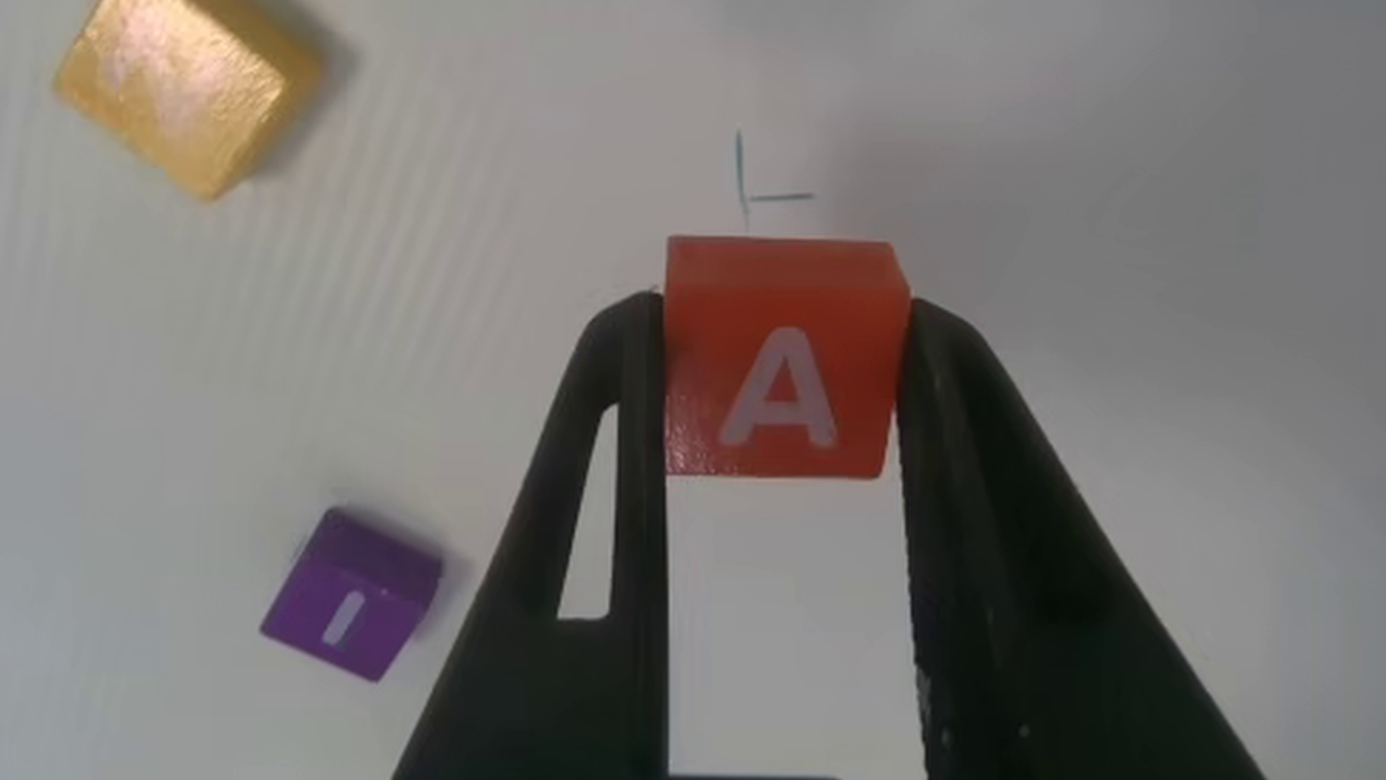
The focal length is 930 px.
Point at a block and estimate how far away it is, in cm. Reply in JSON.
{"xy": [784, 314], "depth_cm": 11.6}
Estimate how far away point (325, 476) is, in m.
0.204
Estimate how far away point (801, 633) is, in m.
0.227
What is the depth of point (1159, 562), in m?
0.217
